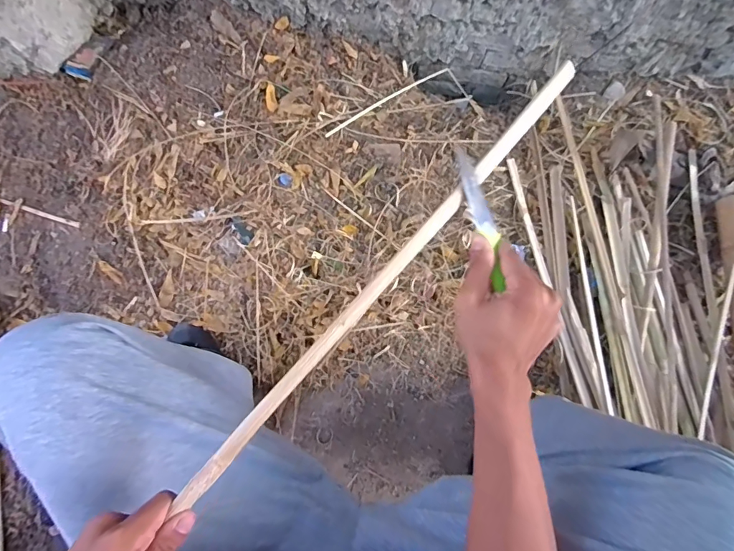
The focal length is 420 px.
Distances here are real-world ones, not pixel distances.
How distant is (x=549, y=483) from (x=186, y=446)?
1.221ft

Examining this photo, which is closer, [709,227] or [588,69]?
[709,227]

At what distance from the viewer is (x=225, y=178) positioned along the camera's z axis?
869 millimetres

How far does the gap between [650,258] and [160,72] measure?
102.6 centimetres

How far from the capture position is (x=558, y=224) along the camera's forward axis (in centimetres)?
84.8

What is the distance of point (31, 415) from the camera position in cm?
36.5

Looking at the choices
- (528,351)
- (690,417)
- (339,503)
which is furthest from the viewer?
(690,417)

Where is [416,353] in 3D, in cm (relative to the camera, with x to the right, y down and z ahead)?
(9.7, 15.3, 82.8)

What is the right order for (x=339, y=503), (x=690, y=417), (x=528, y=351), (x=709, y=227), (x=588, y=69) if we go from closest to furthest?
1. (x=528, y=351)
2. (x=339, y=503)
3. (x=690, y=417)
4. (x=709, y=227)
5. (x=588, y=69)

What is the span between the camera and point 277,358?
82.3 cm

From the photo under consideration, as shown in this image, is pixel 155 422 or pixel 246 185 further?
pixel 246 185

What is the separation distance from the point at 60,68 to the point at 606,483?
1.103 m

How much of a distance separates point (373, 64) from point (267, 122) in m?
0.261

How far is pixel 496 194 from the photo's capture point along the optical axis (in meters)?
0.860

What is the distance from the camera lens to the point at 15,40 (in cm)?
76.7

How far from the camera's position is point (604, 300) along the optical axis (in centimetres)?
79.0

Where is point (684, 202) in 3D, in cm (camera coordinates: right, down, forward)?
(64.0, -14.6, 82.8)

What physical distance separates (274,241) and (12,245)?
50.1 cm

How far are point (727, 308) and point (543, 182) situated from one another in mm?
408

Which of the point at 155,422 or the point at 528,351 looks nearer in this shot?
the point at 528,351

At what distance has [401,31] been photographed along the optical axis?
0.876 m

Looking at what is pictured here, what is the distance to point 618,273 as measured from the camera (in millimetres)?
790

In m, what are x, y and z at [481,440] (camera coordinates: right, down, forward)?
(0.098, 0.142, 0.359)
